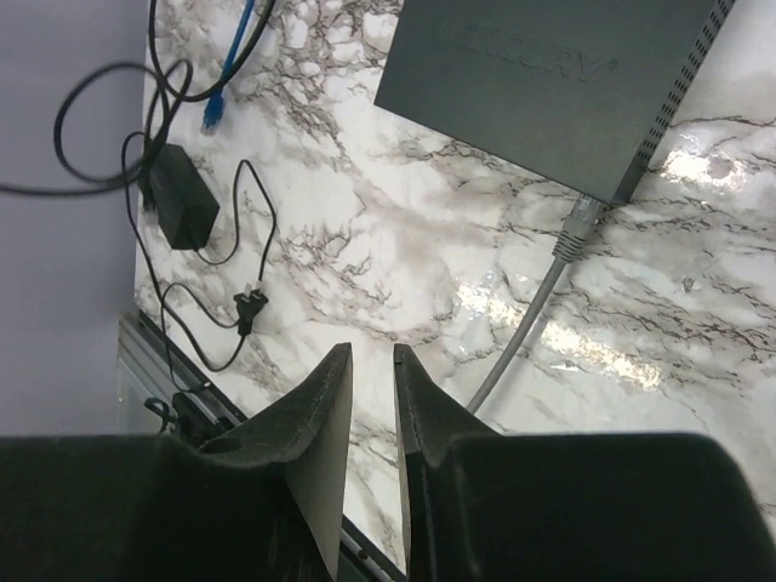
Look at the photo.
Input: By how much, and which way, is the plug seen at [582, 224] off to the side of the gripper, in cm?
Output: right: 10 centimeters
